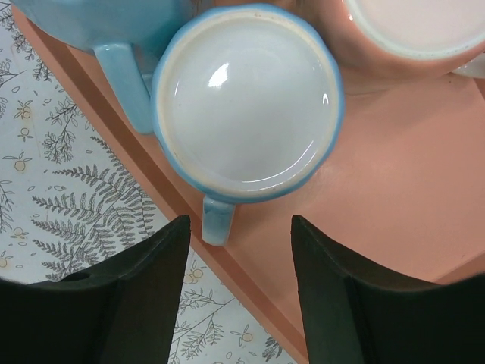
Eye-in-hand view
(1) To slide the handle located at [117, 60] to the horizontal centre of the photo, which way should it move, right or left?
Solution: right
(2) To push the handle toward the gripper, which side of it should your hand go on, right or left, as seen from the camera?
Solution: left
